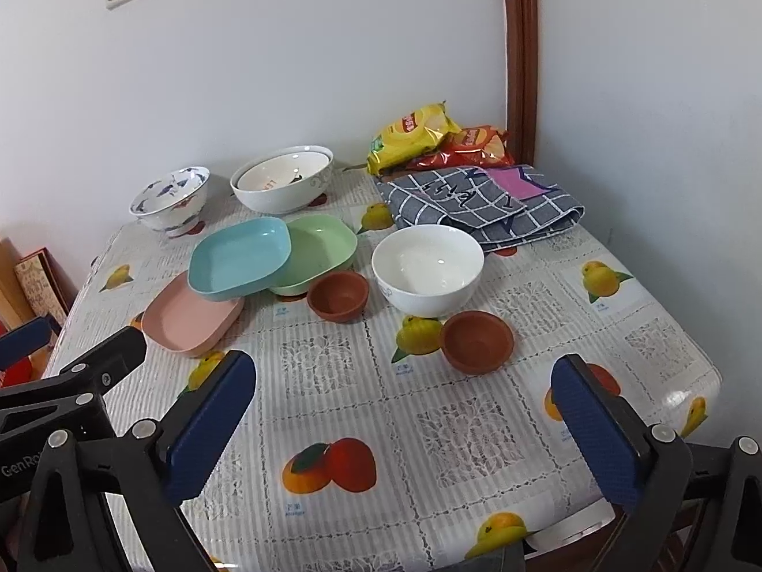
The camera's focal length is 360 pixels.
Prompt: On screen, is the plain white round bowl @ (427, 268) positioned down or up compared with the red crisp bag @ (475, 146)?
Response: down

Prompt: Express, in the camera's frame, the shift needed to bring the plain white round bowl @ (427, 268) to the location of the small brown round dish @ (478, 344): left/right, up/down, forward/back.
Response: right 47 mm / down 73 mm / back 88 mm

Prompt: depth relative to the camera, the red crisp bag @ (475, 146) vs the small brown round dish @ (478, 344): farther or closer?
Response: farther

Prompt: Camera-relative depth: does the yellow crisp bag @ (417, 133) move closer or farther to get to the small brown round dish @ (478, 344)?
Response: closer

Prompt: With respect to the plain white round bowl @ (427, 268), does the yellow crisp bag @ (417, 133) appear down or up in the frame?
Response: up

